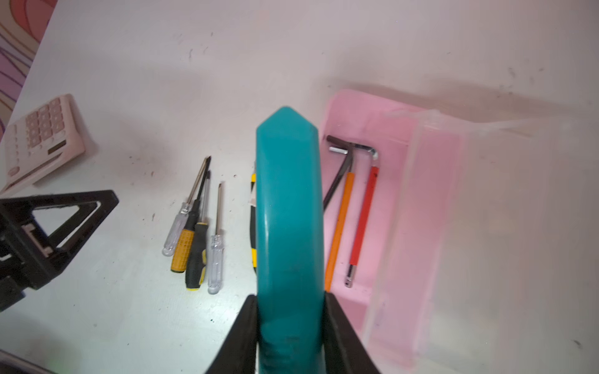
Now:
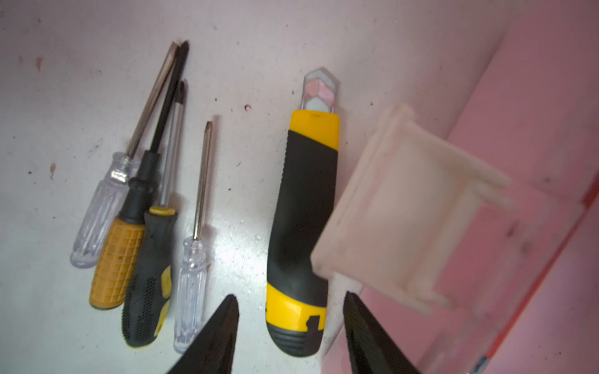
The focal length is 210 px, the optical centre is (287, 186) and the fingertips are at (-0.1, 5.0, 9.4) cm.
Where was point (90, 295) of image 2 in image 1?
[171, 266]
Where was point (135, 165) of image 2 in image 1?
[190, 206]
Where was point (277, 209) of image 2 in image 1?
[250, 213]
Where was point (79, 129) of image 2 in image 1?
[166, 197]
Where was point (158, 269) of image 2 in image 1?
[200, 249]
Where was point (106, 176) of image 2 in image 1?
[179, 212]
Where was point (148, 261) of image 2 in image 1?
[196, 245]
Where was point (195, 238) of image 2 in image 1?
[216, 234]
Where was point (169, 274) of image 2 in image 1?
[205, 253]
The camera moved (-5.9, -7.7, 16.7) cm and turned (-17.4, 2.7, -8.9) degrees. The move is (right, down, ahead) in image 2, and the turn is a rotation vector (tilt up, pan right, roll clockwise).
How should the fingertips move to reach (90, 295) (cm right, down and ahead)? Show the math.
Same point in image 1: (171, 266)
Lens distortion: small
Corrected for the turn = (171, 266) rotated by (17.4, -2.7, 8.9) degrees = (158, 181)
Disparity in y = 181 - 295 = -114 px
Pixels from centre = 181 - 186 = -5 px
Depth = (focal length * move down - pixels from centre * move ahead) / disparity = (210 * (-7.7) - (-5) * 16.7) / (-114) = (-1617 - (-83.5)) / (-114) = -1533.5 / (-114) = 13.5 cm
Right of the camera ≈ -12.7 cm
Down from the camera ≈ 6.6 cm
From the fingertips = (right, down, depth) - fingertips = (-12.7, 6.6, 13.5) - (-0.1, 5.0, 9.4) = (-12.6, 1.6, 4.1) cm
Is that point where the fingertips would close? no
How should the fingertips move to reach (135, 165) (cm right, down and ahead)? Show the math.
Same point in image 1: (190, 206)
Lens distortion: small
Corrected for the turn = (190, 206) rotated by (17.4, -2.7, 8.9) degrees = (178, 124)
Disparity in x = 178 - 135 = 43 px
Pixels from centre = 178 - 287 = -109 px
Depth = (focal length * move right - pixels from centre * move ahead) / disparity = (210 * (-5.9) - (-109) * 16.7) / 43 = (-1239 - (-1820.3)) / 43 = 581.3 / 43 = 13.5 cm
Right of the camera = (x - centre x) * depth / focal length = (135 - 287) * 13.5 / 210 = -9.8 cm
Down from the camera = (y - centre y) * depth / focal length = (165 - 186) * 13.5 / 210 = -1.4 cm
From the fingertips = (right, down, depth) - fingertips = (-9.8, -1.4, 13.5) - (-0.1, 5.0, 9.4) = (-9.7, -6.4, 4.1) cm
Is that point where the fingertips would close? no
